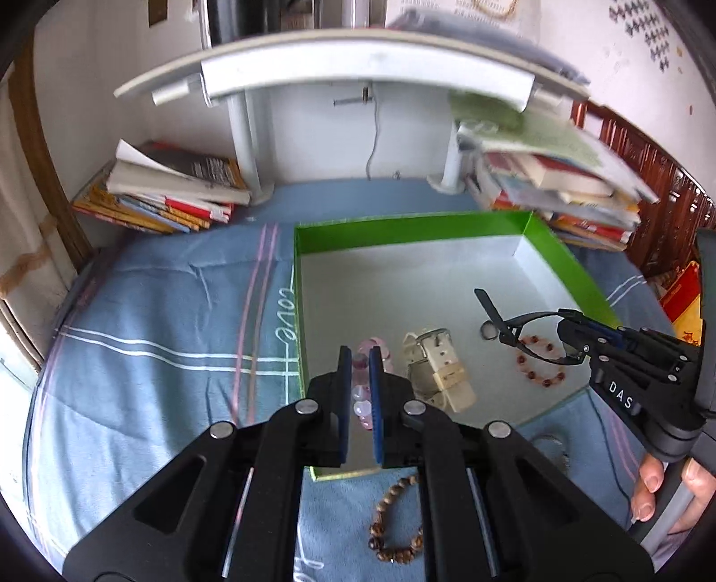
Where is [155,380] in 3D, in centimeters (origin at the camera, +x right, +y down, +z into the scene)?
(-19.1, 9.2, 19.8)

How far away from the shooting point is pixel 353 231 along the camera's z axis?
0.829 feet

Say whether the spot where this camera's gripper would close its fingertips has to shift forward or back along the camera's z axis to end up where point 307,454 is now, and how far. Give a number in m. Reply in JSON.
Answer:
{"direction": "back", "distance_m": 0.067}

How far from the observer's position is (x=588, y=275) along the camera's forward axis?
0.202 metres

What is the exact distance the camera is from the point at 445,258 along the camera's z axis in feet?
0.981

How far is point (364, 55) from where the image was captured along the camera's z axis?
0.434 feet

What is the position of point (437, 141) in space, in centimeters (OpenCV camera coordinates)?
(15.2, -27.0, 45.7)

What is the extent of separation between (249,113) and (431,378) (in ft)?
1.531

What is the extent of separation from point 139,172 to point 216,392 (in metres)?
0.291

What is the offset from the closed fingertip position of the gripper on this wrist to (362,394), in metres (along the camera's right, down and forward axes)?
(0.003, 0.014, -0.014)

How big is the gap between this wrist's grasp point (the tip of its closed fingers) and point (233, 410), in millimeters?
140

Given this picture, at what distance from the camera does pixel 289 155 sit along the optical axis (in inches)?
17.68

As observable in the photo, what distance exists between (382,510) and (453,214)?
10.45 inches

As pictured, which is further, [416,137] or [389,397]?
[416,137]

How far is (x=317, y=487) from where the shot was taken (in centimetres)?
15.7

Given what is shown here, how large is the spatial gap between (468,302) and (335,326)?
5.54 inches

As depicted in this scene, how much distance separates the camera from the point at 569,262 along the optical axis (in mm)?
225

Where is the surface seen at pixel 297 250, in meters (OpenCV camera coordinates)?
(-0.050, -0.028, 0.225)

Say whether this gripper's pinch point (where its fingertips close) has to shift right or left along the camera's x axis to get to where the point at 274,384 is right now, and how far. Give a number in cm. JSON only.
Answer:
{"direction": "left", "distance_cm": 6.9}

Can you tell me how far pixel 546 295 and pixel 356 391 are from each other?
0.892 feet

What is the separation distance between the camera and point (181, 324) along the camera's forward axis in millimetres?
250

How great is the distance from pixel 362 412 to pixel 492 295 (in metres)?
0.228

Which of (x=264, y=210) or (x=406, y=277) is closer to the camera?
(x=406, y=277)

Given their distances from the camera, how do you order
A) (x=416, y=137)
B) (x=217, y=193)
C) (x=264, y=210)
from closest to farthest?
(x=217, y=193) → (x=264, y=210) → (x=416, y=137)

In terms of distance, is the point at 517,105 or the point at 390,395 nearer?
the point at 390,395

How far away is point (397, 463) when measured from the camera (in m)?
0.063

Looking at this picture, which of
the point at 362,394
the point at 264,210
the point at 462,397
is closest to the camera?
the point at 362,394
